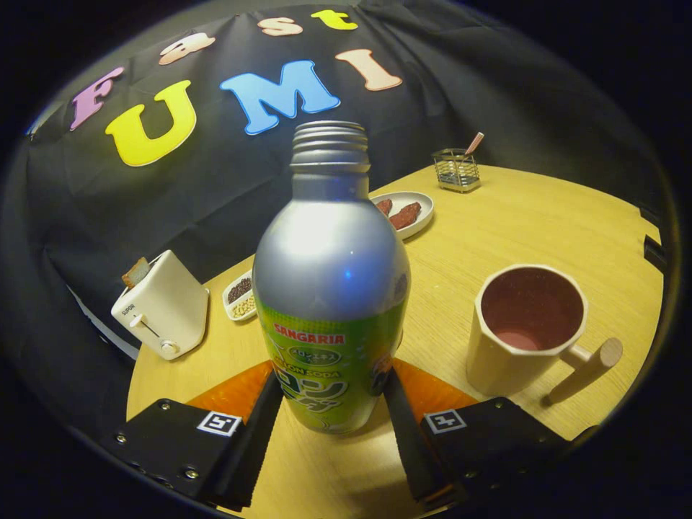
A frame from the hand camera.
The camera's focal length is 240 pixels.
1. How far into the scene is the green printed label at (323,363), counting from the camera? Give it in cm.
Maybe 8.4 cm.
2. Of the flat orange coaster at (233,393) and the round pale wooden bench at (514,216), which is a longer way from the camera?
That's the round pale wooden bench.
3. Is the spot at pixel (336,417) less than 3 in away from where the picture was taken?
nope
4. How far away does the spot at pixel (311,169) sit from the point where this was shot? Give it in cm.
Somewhere near 7.6 cm.
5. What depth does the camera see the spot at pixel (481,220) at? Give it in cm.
Its depth is about 37.4 cm.
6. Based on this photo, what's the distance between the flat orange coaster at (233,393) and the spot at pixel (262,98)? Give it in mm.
Looks like 763 mm.
